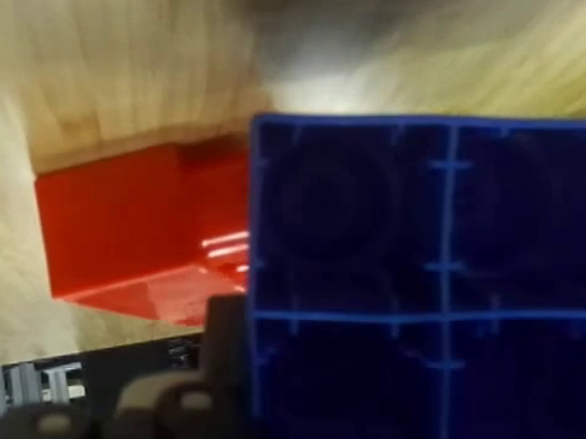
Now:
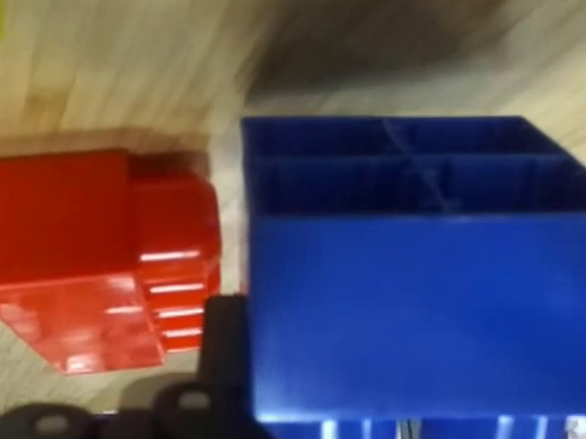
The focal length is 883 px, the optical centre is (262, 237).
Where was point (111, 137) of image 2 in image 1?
[156, 136]
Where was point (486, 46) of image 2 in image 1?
out of view
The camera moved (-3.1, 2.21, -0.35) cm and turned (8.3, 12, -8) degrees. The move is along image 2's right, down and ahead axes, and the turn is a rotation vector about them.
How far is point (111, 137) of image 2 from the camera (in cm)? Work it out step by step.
Same point in image 1: (156, 136)
Lens distortion: small
With the camera's turn undone = (156, 136) rotated by (-8.3, -12, 8) degrees = (-31, 235)
Shift in x = -31 − 111 = -142 px
Pixels from centre = -31 − 262 = -293 px
Depth = (focal length × move right − pixels from centre × move ahead) / shift = (883 × (-3.1) − (-293) × (-0.35)) / (-142) = (-2737.3 − 102.55) / (-142) = -2839.85 / (-142) = 20.0 cm
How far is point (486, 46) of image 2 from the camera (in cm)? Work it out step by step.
Same point in image 1: out of view, so can't triangulate
Depth by eye ≈ 17.4 cm
